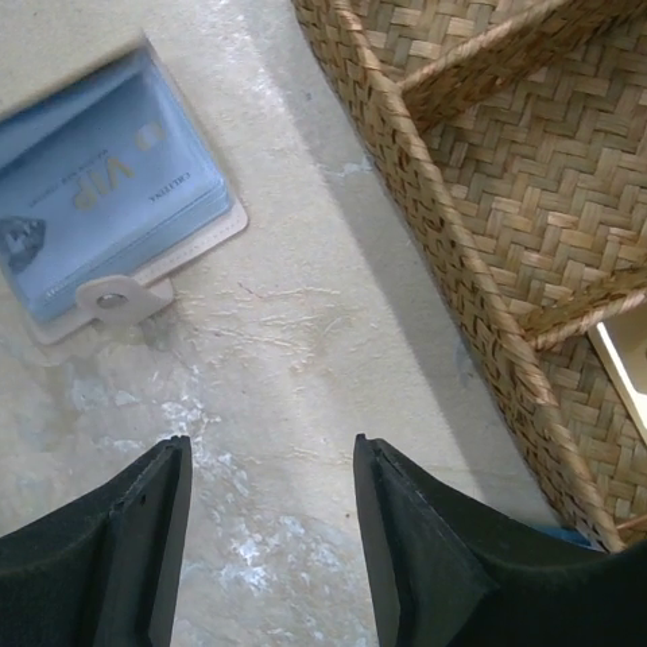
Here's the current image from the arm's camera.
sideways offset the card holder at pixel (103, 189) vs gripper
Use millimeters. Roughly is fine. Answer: 68 left
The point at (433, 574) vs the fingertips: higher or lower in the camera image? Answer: lower
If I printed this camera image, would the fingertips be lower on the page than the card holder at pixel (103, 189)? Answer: yes
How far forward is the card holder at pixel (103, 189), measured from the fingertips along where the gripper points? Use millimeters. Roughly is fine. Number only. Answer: 131
